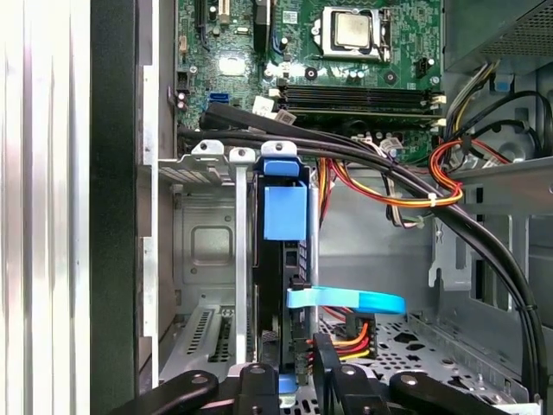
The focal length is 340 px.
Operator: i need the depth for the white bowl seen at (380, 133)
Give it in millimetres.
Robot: white bowl not visible
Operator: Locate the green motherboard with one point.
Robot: (345, 64)
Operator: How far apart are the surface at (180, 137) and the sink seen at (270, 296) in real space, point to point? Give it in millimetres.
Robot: sink not found
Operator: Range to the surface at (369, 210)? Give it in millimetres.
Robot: 335 mm
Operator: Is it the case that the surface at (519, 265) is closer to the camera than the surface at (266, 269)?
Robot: nope
